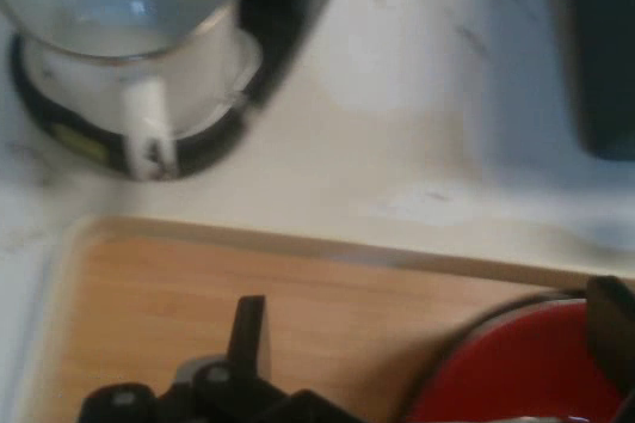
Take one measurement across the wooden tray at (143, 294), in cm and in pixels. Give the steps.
Real size ≈ 23.4 cm
Edges: (34, 353), (580, 274)
Size in pixels = √((580 - 34)² + (353 - 274)²) = 552 px
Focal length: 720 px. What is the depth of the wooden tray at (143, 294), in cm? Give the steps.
Depth = focal length · real size / size in pixels = 720 · 23.4 / 552 = 30.5 cm
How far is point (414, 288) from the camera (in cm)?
31.8
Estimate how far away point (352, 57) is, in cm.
35.3
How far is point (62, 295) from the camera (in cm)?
30.5
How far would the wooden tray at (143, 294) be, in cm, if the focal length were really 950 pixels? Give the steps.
Depth = focal length · real size / size in pixels = 950 · 23.4 / 552 = 40.3 cm
